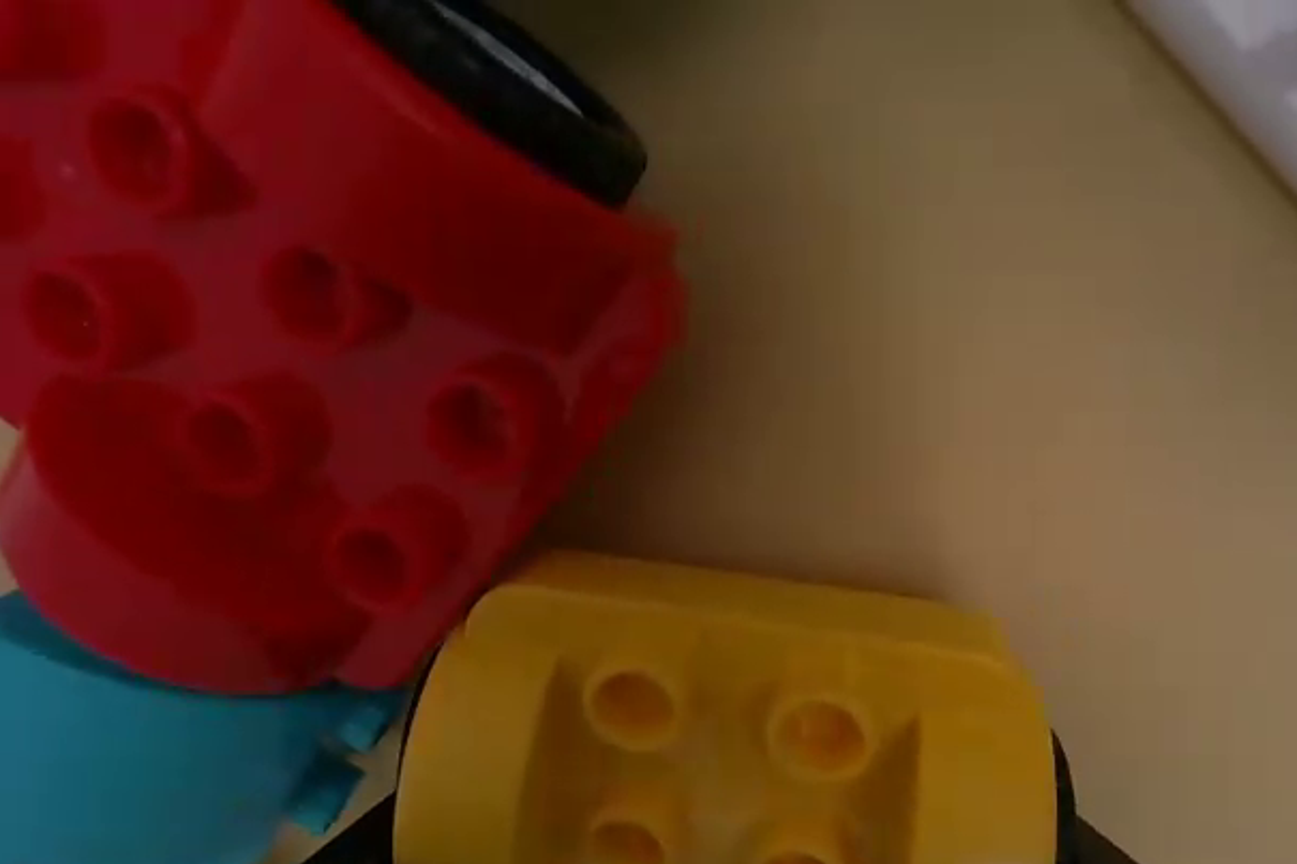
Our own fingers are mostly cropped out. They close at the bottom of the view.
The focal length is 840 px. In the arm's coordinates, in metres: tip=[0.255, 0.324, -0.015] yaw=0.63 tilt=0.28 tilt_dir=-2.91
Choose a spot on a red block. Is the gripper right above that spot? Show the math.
Red block: at (277, 408)
Where the gripper would land: (706, 826)
Error right in the image ≈ -0.033 m
Error up in the image ≈ 0.050 m
Image right, in the arm's axes = (cos(yaw), sin(yaw)) = (cos(0.63), sin(0.63)) = (0.808, 0.589)
Image up, in the arm's axes = (-sin(yaw), cos(yaw)) = (-0.589, 0.808)
Move = error right × image right + error up × image up = -0.033 × (0.808, 0.589) + 0.050 × (-0.589, 0.808) = (-0.056, 0.021) m
New position = tip + move = (0.255, 0.324) + (-0.056, 0.021) = (0.199, 0.345) m
Distance to move = √((-0.056)² + 0.021²) = 0.060 m
Lined up (within 0.02 m)? 0.060 ≥ 0.02, so no
